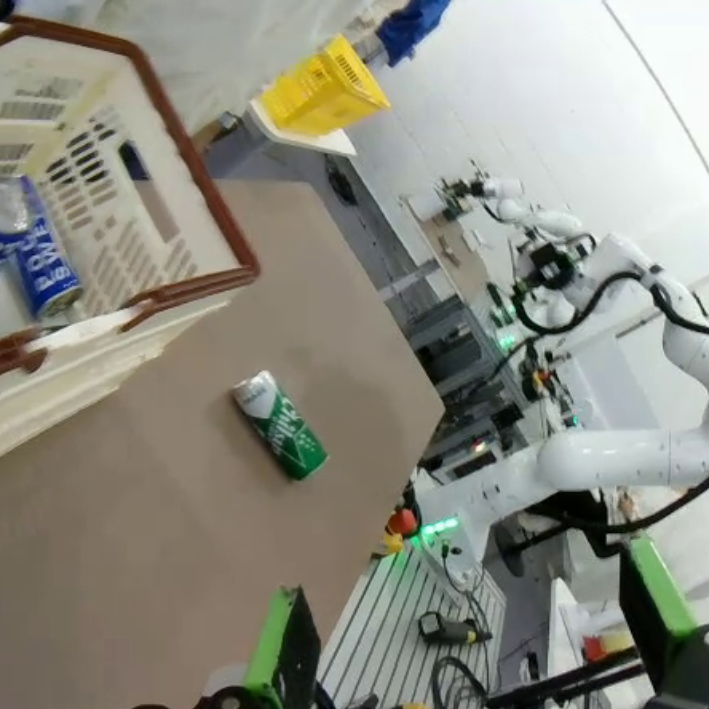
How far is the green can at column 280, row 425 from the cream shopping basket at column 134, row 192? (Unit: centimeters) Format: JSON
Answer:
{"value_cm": 31.9}
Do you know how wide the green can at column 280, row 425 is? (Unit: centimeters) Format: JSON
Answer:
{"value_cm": 5.3}
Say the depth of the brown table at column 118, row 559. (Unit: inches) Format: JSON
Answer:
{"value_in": 16.4}
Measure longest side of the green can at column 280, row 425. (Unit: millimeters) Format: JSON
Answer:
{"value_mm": 135}
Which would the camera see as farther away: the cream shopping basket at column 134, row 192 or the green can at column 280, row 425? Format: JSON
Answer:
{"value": "green can"}
